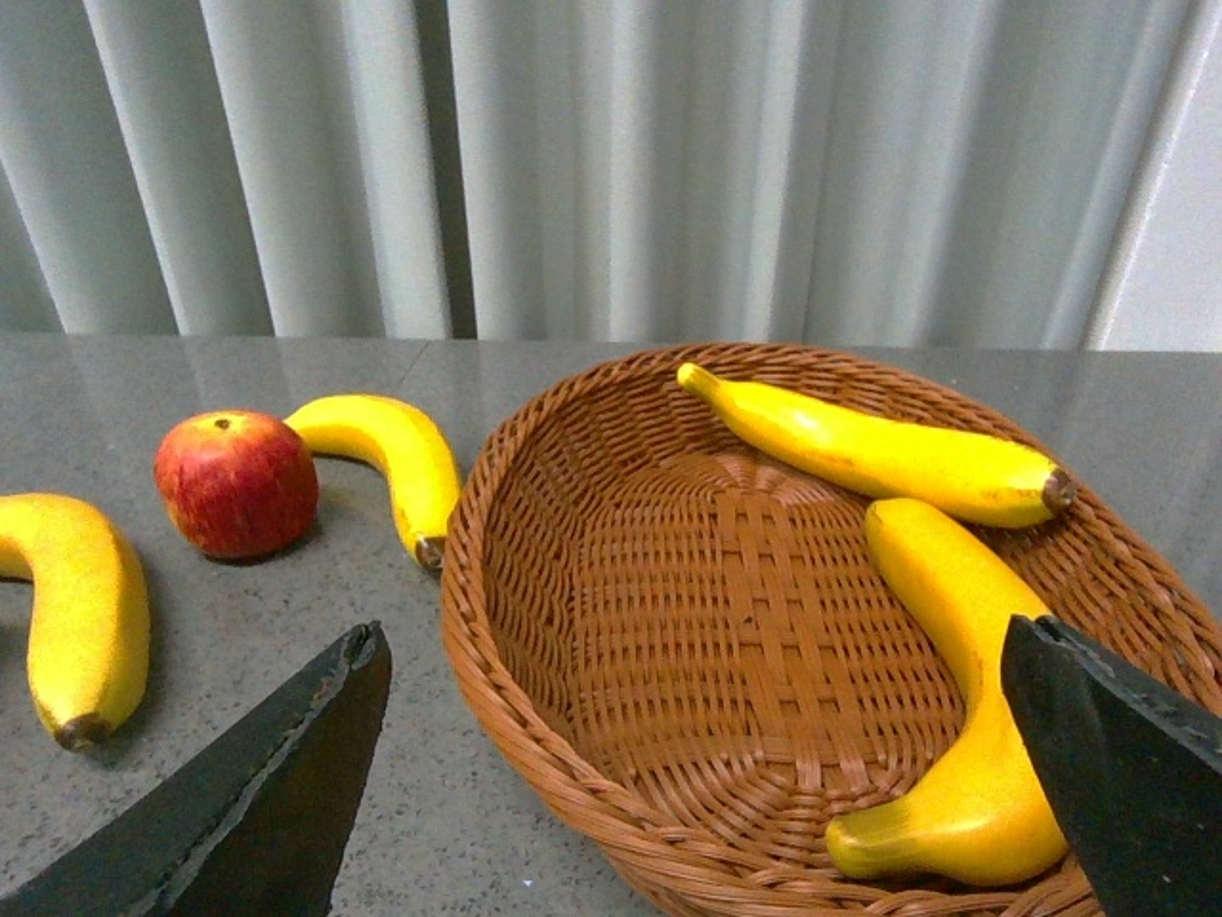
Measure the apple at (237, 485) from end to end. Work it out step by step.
Actual span ≈ 7.2 cm
Edges: (219, 411), (255, 556)
Apparent span = sqrt((255 - 219)^2 + (556 - 411)^2) = 149 px
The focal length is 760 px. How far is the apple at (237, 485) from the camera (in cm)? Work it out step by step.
Depth = focal length * actual span / apparent span = 760 * 7.2 / 149 = 36.7 cm
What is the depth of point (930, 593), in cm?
29.5
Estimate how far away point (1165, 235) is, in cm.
57.7
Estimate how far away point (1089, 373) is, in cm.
59.0
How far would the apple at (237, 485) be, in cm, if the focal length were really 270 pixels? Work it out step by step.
Depth = focal length * actual span / apparent span = 270 * 7.2 / 149 = 13.0 cm
